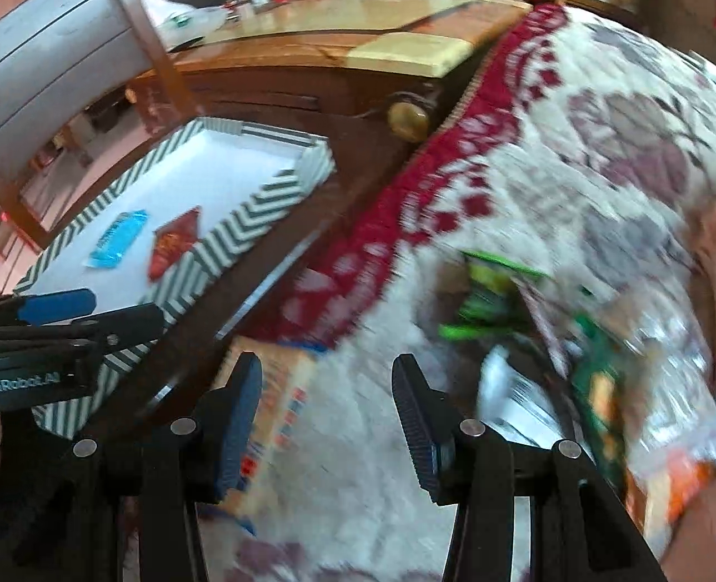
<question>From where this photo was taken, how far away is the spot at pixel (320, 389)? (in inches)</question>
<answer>Depth: 7.9 in.</answer>
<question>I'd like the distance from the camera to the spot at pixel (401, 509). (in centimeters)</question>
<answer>Its depth is about 15.4 cm.</answer>
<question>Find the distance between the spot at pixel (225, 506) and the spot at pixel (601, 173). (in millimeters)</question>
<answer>442 mm or so.</answer>
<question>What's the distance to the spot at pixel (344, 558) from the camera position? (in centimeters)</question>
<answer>I'd estimate 14.1 cm.</answer>
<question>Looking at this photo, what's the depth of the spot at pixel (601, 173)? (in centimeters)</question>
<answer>29.2 cm or so.</answer>
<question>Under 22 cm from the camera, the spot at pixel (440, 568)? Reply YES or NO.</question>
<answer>YES</answer>
